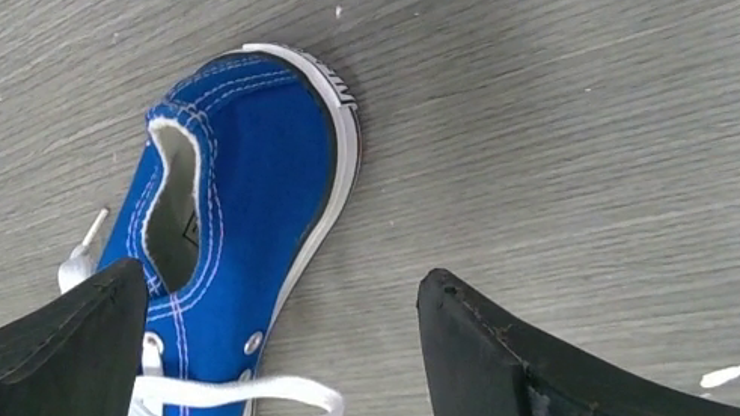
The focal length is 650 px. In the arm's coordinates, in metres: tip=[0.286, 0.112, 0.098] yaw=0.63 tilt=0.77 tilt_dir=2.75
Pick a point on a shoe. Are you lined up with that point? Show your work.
Shoe: at (250, 154)
Going straight down, the gripper lands at: (396, 202)
Error right in the image ≈ -0.022 m
Error up in the image ≈ 0.023 m
Image right, in the arm's axes = (cos(yaw), sin(yaw)) = (cos(0.63), sin(0.63)) = (0.808, 0.589)
Image up, in the arm's axes = (-sin(yaw), cos(yaw)) = (-0.589, 0.808)
Move = error right × image right + error up × image up = -0.022 × (0.808, 0.589) + 0.023 × (-0.589, 0.808) = (-0.031, 0.006) m
Goal = tip + move = (0.286, 0.112) + (-0.031, 0.006) = (0.255, 0.118) m
Distance to move = √((-0.031)² + 0.006²) = 0.032 m
Lined up (within 0.02 m)? 0.032 ≥ 0.02, so no
